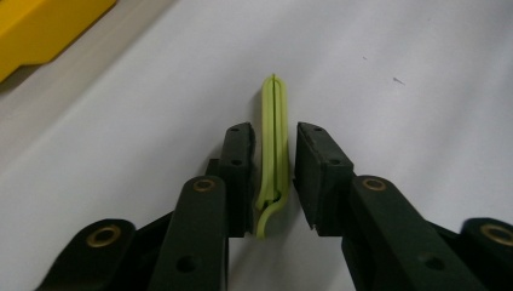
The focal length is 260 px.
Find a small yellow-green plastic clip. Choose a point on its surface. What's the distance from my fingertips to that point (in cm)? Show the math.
Where the fingertips would meet: at (280, 150), depth ~ 11.2 cm
Small yellow-green plastic clip: at (272, 197), depth ~ 9.2 cm
Forward = object depth - fingertip depth = 9.2 - 11.2 = -2.0 cm
Right of the fingertips ~ -0.4 cm
Down from the fingertips ~ 1.6 cm
Straight-line distance = sqrt(forward**2 + right**2 + down**2) = sqrt((-2.0)**2 + (-0.4)**2 + 1.6**2) = 2.6 cm
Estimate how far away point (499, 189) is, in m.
0.107
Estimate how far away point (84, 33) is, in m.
0.140
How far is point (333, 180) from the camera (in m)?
0.074
